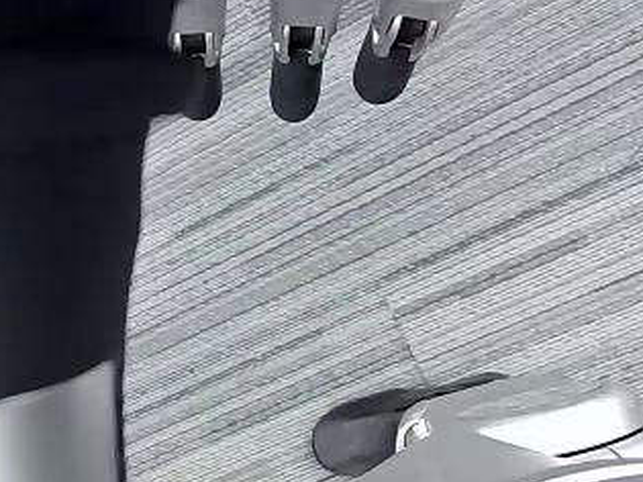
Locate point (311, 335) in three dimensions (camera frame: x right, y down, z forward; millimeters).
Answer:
(-12, 97, 632)

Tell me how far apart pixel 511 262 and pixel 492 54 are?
207mm

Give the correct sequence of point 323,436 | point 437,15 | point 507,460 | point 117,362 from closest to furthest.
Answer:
point 117,362, point 437,15, point 507,460, point 323,436

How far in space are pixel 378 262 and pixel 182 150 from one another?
0.809 ft

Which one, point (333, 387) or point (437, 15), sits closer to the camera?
point (437, 15)

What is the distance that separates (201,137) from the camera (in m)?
0.68

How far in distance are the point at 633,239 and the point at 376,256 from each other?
8.86 inches

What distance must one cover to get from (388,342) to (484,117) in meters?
0.24

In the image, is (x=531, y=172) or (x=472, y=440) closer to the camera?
(x=472, y=440)

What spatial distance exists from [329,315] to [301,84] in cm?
45.9

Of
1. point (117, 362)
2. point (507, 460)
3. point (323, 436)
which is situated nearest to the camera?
point (117, 362)

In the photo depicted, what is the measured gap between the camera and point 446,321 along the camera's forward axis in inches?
24.56

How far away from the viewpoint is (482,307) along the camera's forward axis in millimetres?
623

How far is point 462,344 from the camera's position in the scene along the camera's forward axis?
0.62 m

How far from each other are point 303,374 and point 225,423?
3.77 inches

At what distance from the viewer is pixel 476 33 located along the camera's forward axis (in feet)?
2.16

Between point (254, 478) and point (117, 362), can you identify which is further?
point (254, 478)

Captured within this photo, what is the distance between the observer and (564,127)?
0.64 meters

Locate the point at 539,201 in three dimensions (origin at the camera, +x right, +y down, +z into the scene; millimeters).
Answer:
(200, -37, 631)

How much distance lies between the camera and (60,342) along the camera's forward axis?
0.157 ft

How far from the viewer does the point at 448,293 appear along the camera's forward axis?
627 mm

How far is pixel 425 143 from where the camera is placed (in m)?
0.65

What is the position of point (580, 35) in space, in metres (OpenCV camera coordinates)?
(0.241, -0.195, 0.650)
